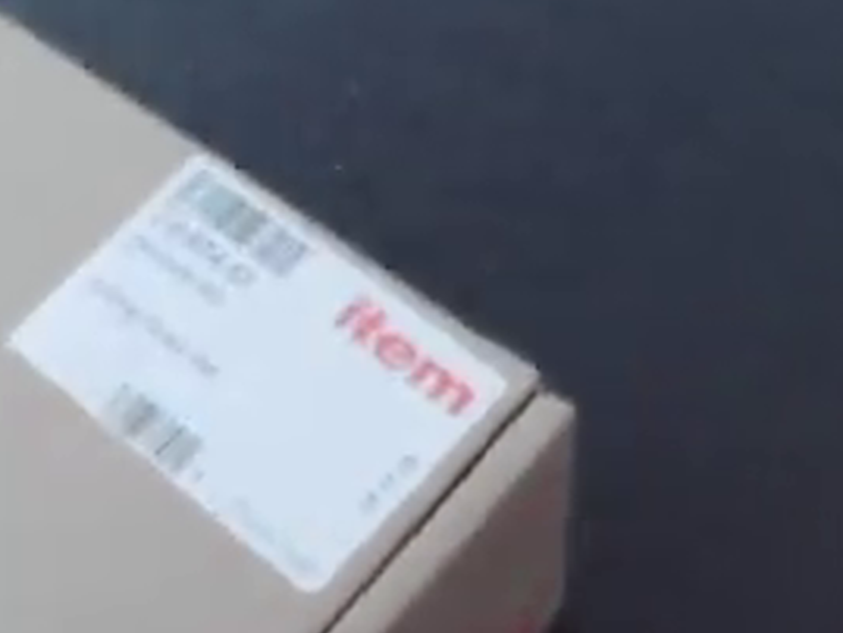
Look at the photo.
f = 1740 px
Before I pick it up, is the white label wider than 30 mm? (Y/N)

Y.

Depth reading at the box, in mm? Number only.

260

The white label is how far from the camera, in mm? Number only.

271

